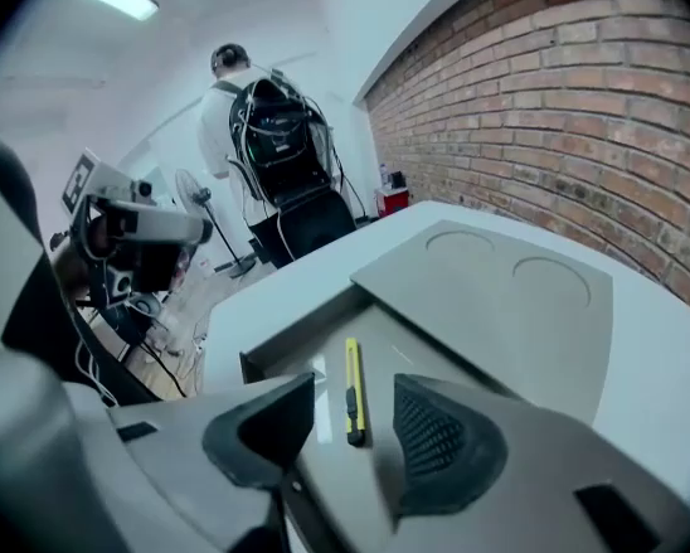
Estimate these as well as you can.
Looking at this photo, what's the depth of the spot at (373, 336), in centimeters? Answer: About 18.8 centimeters
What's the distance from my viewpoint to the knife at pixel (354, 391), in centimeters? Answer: About 14.4 centimeters
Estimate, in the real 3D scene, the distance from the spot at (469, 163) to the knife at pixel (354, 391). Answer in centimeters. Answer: About 95.4 centimeters
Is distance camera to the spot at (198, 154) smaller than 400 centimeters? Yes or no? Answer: Yes
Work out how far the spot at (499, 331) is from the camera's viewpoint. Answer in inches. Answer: About 4.1 inches
